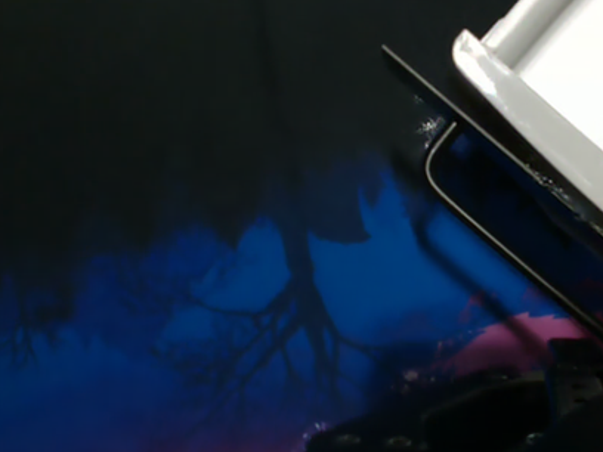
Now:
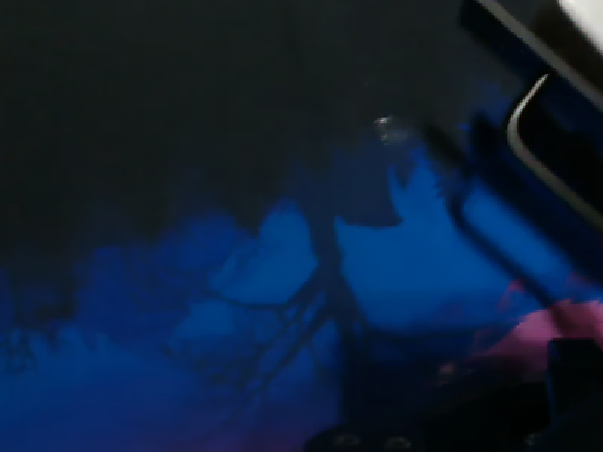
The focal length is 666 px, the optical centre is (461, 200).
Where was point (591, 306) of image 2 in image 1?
[547, 320]
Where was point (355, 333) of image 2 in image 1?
[324, 340]
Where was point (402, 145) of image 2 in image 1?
[370, 168]
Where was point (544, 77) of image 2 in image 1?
[454, 124]
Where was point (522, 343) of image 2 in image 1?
[482, 352]
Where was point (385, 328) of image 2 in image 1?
[351, 336]
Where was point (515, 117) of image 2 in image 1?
[429, 157]
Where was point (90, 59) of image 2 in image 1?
[91, 89]
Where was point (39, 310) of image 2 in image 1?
[41, 313]
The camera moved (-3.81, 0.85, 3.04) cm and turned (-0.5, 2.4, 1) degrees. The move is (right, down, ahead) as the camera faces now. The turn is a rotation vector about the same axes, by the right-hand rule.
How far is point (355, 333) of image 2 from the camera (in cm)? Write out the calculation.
Match in image 1: (324, 340)
Lens distortion: small
Without the rotation = (324, 340) rotated by (0.5, -2.4, -1) degrees = (297, 338)
Shift in x = 297 − 355 = -58 px
Pixels from centre = 297 − 461 = -164 px
Depth = (focal length × move right − pixels from centre × move ahead) ÷ shift = (666 × (-3.81) − (-164) × 3.04) ÷ (-58) = (-2537.46 − (-498.56)) ÷ (-58) = -2038.9 ÷ (-58) = 35.2 cm
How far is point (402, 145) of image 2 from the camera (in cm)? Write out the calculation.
Match in image 1: (370, 168)
Lens distortion: small
Without the rotation = (370, 168) rotated by (0.5, -2.4, -1) degrees = (341, 164)
Shift in x = 341 − 402 = -61 px
Pixels from centre = 341 − 461 = -120 px
Depth = (focal length × move right − pixels from centre × move ahead) ÷ shift = (666 × (-3.81) − (-120) × 3.04) ÷ (-61) = (-2537.46 − (-364.8)) ÷ (-61) = -2172.66 ÷ (-61) = 35.6 cm
